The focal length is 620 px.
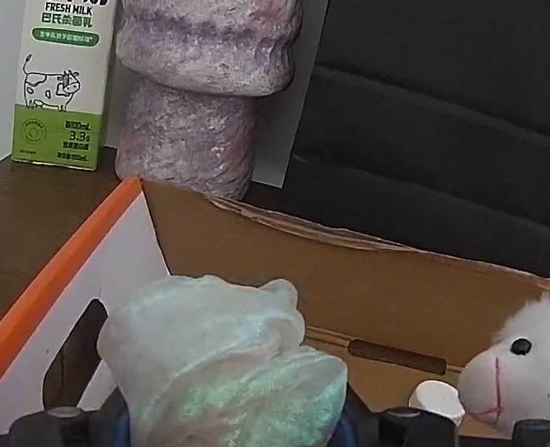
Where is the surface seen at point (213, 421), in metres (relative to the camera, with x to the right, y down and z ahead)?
(-0.011, 0.037, 0.111)

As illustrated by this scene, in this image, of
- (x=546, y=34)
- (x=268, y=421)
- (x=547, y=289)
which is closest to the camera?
(x=268, y=421)

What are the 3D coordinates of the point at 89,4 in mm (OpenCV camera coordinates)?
(-132, -159, 411)

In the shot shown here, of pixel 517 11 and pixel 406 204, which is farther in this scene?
pixel 406 204

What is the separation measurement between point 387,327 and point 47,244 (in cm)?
20.9

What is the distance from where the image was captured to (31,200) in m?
0.41

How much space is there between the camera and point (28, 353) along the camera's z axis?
18.6 centimetres

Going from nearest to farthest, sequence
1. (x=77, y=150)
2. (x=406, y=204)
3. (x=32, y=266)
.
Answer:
(x=32, y=266) → (x=406, y=204) → (x=77, y=150)

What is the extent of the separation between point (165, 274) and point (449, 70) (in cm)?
22.3

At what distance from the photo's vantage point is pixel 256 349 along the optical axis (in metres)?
0.12

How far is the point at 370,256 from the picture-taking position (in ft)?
1.01

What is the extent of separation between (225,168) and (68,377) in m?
0.25

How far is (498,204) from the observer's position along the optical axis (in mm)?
411

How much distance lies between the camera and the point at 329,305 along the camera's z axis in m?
0.32

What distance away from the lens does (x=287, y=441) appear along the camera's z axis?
11.2 centimetres

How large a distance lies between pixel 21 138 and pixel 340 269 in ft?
0.92

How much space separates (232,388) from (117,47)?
0.35 metres

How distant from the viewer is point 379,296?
1.046 ft

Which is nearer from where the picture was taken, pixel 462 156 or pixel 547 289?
pixel 547 289

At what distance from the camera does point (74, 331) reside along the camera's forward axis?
0.722ft

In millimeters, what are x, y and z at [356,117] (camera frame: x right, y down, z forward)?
(54, -70, 400)

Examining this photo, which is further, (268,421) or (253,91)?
(253,91)

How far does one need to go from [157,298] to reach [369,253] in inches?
7.57
